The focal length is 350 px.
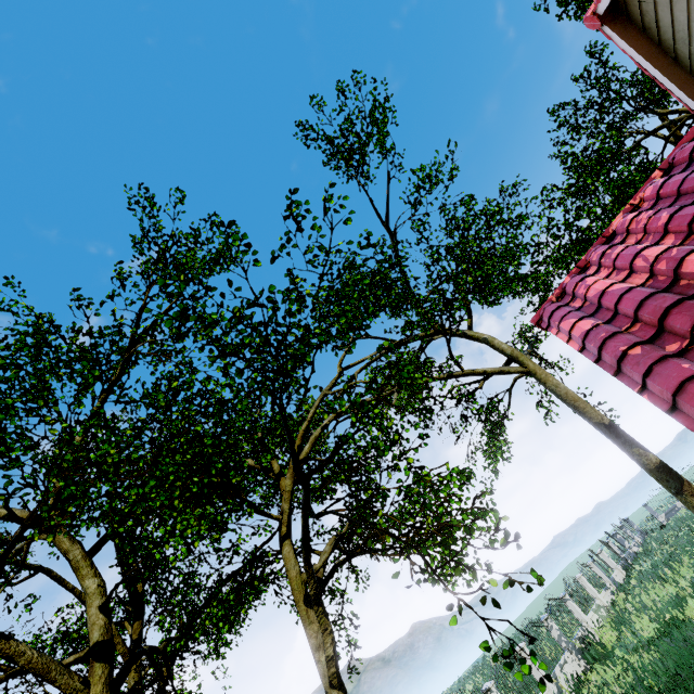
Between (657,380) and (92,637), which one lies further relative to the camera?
(92,637)

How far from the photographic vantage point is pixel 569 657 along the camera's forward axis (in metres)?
15.6

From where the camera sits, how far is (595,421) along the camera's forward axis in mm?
19578

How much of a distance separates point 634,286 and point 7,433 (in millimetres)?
9807

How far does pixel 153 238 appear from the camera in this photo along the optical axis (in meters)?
12.3

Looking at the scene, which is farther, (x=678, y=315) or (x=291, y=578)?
(x=291, y=578)

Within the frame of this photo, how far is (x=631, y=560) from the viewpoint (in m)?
27.2

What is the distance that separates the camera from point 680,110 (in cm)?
1820

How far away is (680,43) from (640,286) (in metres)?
5.69

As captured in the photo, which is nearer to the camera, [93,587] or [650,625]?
[93,587]

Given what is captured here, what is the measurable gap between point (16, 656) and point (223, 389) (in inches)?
250

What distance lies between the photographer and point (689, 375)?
2.92 meters

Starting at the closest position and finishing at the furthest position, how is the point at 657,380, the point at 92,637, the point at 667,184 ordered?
1. the point at 657,380
2. the point at 667,184
3. the point at 92,637

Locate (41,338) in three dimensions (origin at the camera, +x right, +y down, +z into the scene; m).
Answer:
(-8.89, -0.24, 10.10)

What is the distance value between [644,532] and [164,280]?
46.0 metres

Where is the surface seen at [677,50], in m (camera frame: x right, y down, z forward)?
(6.11, -5.49, 6.42)

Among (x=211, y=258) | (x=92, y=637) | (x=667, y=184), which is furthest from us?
(x=211, y=258)

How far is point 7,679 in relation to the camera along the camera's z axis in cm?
723

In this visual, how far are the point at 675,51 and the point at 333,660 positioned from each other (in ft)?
48.2

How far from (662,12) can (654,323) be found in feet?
20.7

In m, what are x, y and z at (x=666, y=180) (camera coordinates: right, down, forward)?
(4.52, -2.35, 4.91)

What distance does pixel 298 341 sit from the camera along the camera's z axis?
5.83 m

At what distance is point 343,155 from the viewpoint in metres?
25.5
